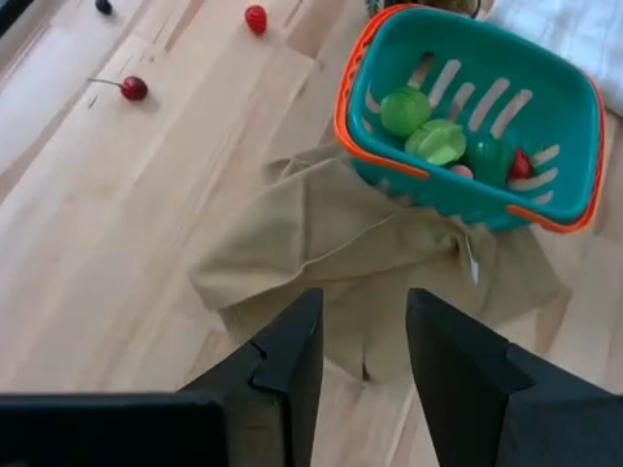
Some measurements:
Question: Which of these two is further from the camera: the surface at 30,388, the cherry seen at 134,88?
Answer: the cherry seen at 134,88

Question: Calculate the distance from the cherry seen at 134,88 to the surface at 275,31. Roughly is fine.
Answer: around 6 inches

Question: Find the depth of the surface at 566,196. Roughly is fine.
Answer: around 14 inches

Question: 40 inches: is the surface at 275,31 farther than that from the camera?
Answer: no

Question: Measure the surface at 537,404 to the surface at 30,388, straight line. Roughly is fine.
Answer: around 15 inches

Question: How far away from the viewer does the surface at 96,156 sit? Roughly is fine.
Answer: around 16 inches

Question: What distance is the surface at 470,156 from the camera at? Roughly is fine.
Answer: around 16 inches

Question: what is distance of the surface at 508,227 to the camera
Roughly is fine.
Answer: around 16 inches

